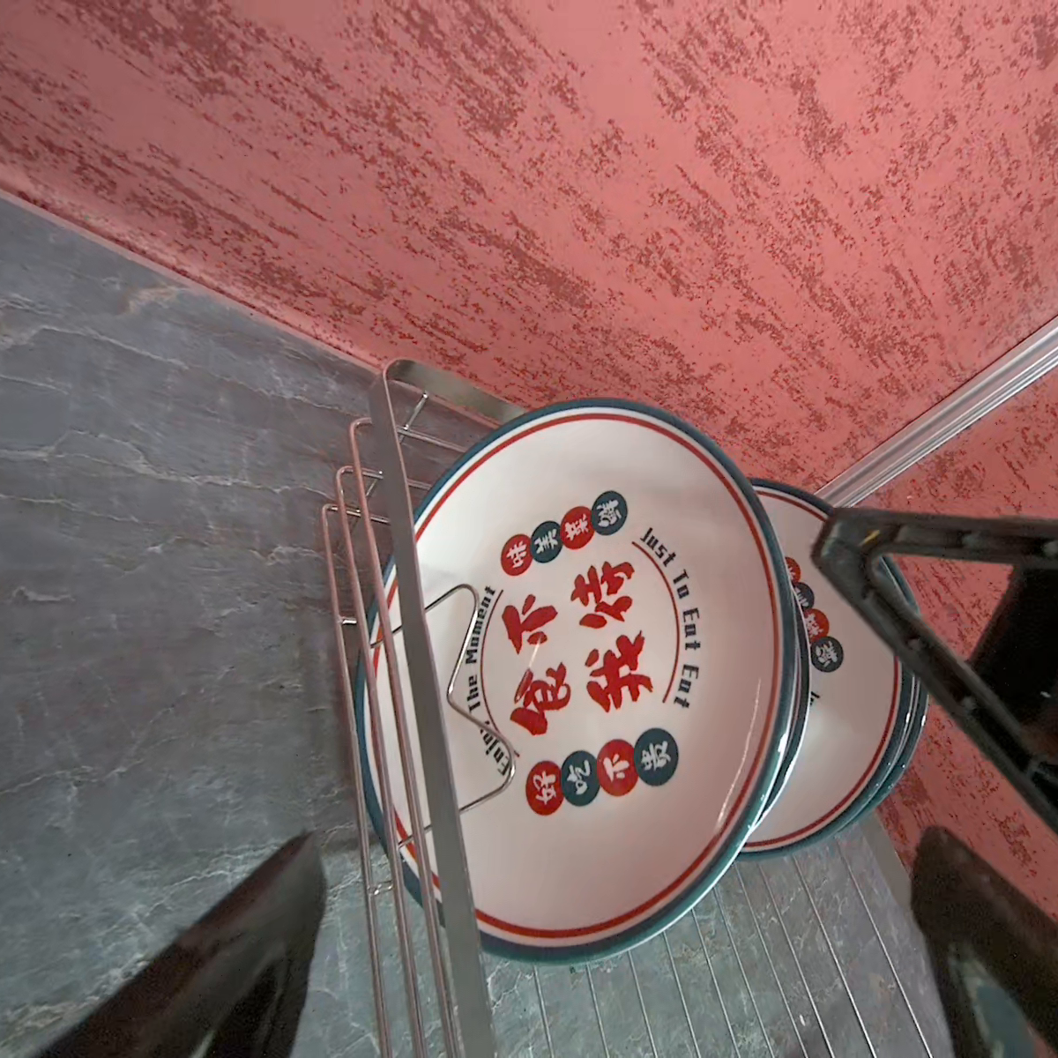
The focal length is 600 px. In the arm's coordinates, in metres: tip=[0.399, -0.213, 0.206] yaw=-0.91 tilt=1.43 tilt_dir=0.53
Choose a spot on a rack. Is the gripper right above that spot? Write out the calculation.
Rack: pixel (793, 967)
Where the gripper would land: below the picture
Offset right in the picture ≈ 0.363 m
Offset up in the picture ≈ 0.109 m
Picture right, in the arm's axes = (cos(yaw), sin(yaw)) = (cos(-0.91), sin(-0.91)) = (0.614, -0.790)
Picture up, in the arm's axes = (-sin(yaw), cos(yaw)) = (0.790, 0.614)
Move = offset right × picture right + offset up × picture up = 0.363 × (0.614, -0.790) + 0.109 × (0.790, 0.614) = (0.309, -0.220) m
New position = tip + move = (0.399, -0.213) + (0.309, -0.220) = (0.708, -0.433) m
Distance to move = √(0.309² + (-0.220)²) = 0.379 m
Lined up (within 0.02 m)? 0.379 ≥ 0.02, so no
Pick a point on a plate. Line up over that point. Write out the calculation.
Plate: pixel (616, 651)
Where the gripper would land: below the picture
Offset right in the picture ≈ 0.060 m
Offset up in the picture ≈ 0.115 m
Picture right, in the arm's axes = (cos(yaw), sin(yaw)) = (cos(-0.91), sin(-0.91)) = (0.614, -0.790)
Picture up, in the arm's axes = (-sin(yaw), cos(yaw)) = (0.790, 0.614)
Move = offset right × picture right + offset up × picture up = 0.060 × (0.614, -0.790) + 0.115 × (0.790, 0.614) = (0.128, 0.023) m
New position = tip + move = (0.399, -0.213) + (0.128, 0.023) = (0.527, -0.190) m
Distance to move = √(0.128² + 0.023²) = 0.130 m
Lined up already (within 0.02 m)? 0.130 ≥ 0.02, so no
